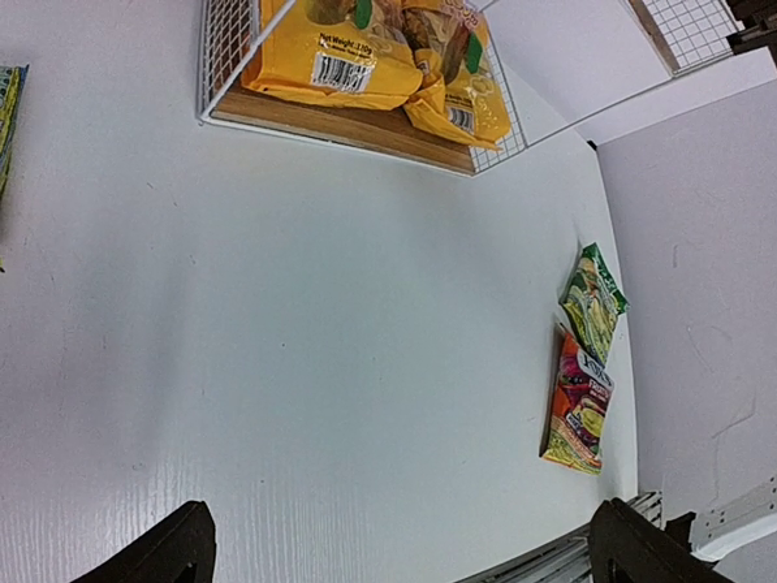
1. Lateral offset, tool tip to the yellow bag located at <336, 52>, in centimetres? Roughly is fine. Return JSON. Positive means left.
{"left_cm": 4}
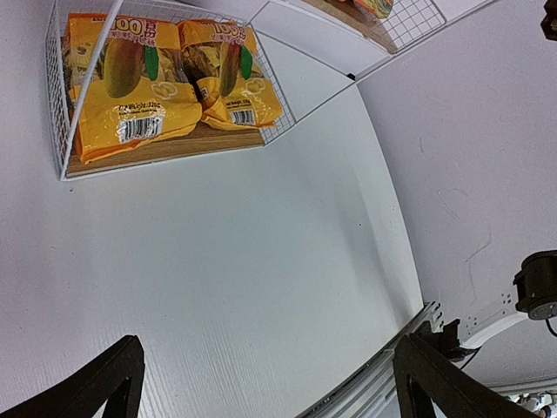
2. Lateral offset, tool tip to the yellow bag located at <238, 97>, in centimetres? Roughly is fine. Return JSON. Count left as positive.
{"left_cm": 4}
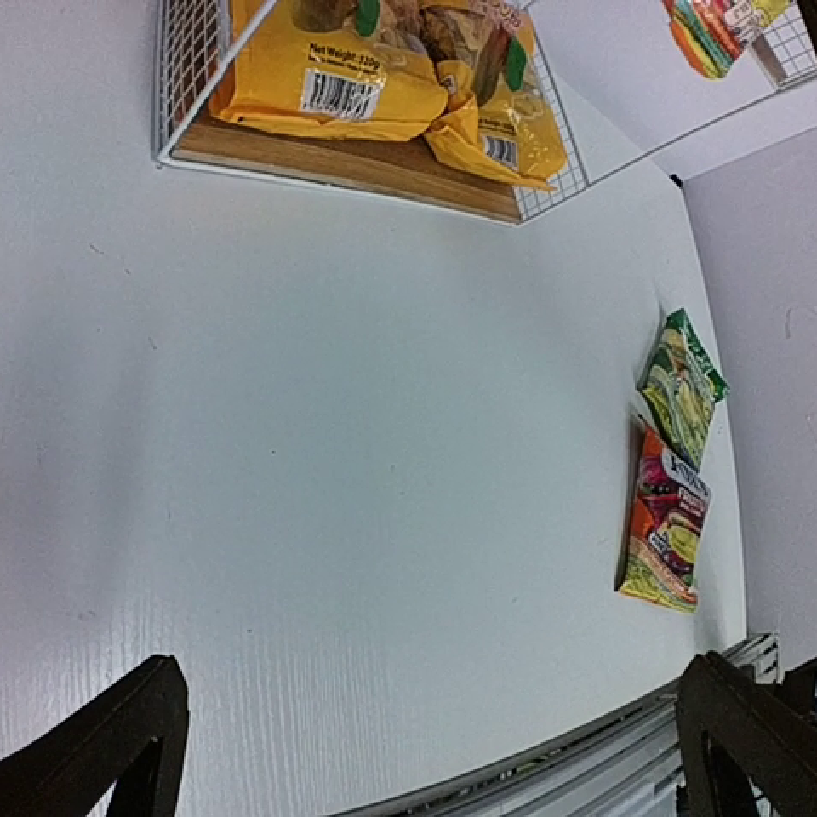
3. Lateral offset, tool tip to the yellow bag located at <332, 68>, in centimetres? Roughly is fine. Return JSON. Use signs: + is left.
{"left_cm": 5}
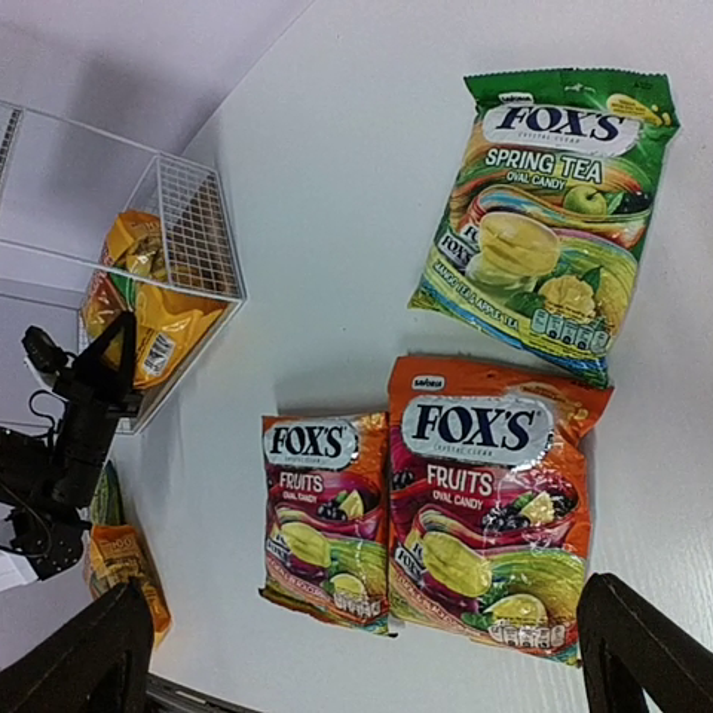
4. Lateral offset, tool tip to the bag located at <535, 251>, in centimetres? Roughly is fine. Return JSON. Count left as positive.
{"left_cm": -9}
